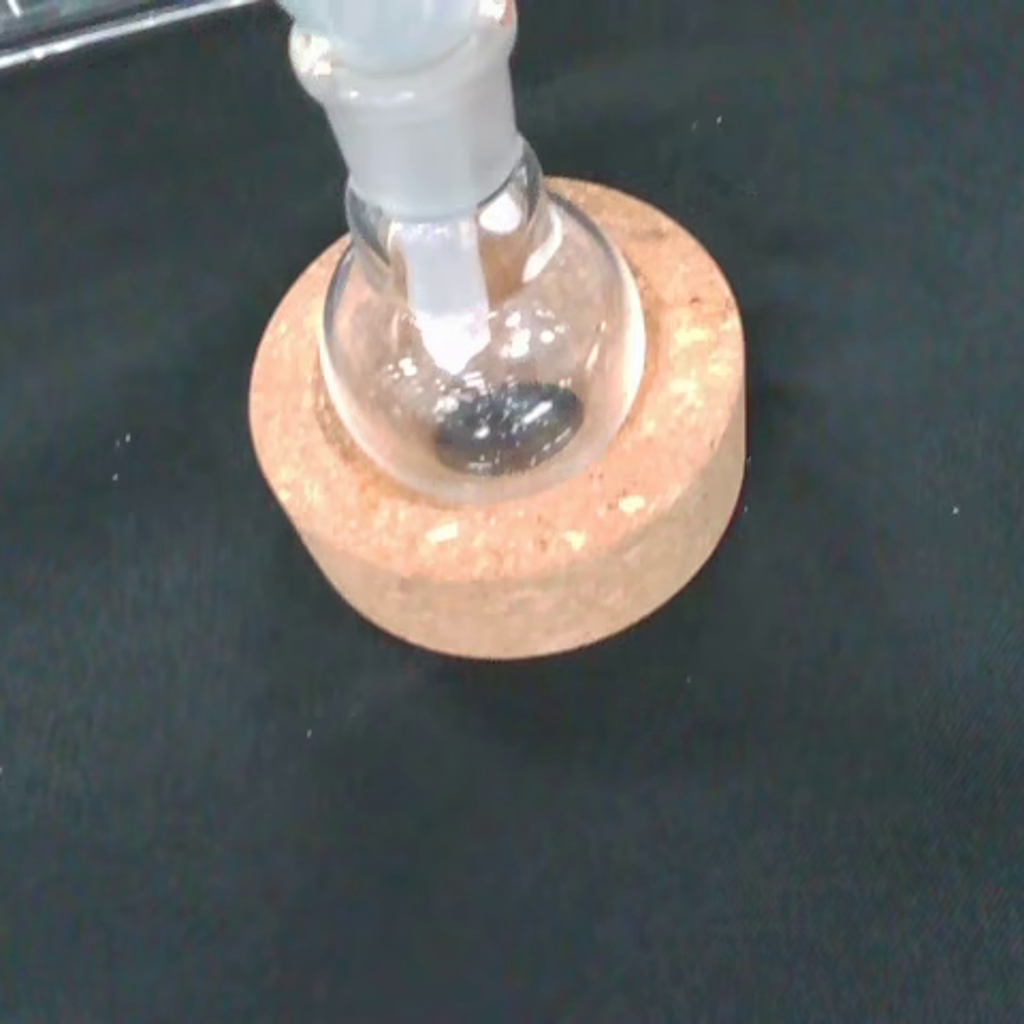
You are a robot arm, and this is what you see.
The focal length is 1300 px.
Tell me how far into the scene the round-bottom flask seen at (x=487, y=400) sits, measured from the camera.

18.6 cm.

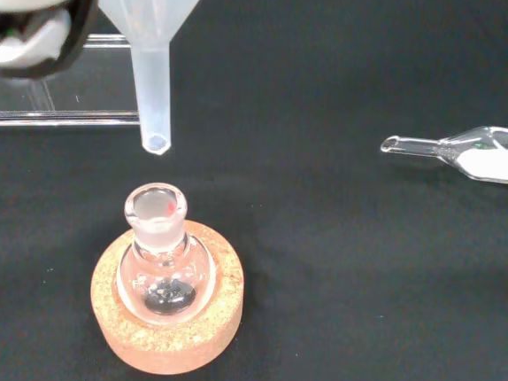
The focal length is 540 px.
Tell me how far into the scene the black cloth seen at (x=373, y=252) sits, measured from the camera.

32.5 cm.

